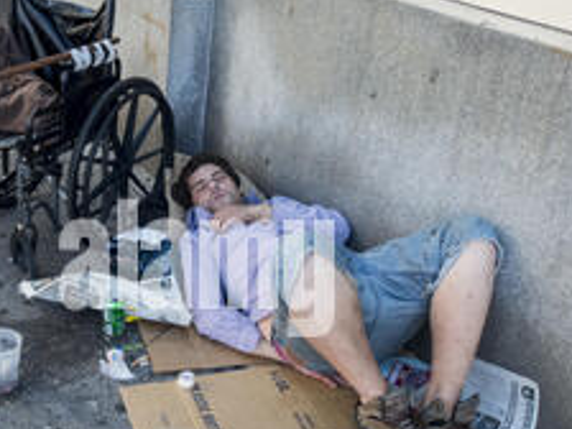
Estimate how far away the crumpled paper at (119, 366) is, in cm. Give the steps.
Opposite edges: (101, 372), (134, 373)
Actual span ≈ 11.8 cm
Apparent span = √((134 − 101)² + (373 − 372)²) = 33 px
Focal length ≈ 760 px
Distance = focal length × actual span / apparent span = 760 × 11.8 / 33 = 271.8 cm
